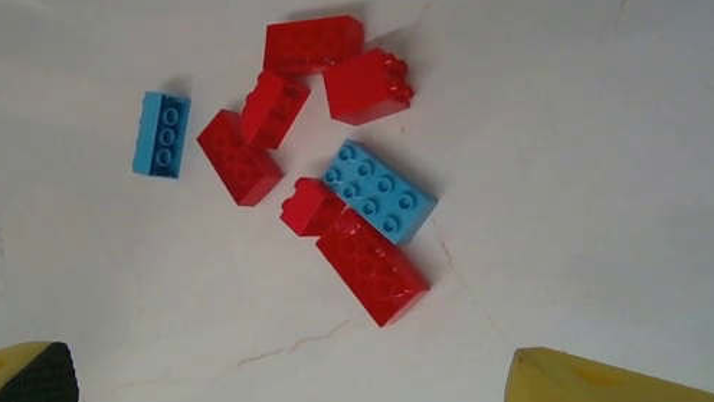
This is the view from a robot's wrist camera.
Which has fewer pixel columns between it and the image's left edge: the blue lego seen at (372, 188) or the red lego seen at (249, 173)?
the red lego

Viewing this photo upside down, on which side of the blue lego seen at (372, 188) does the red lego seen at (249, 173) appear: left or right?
right

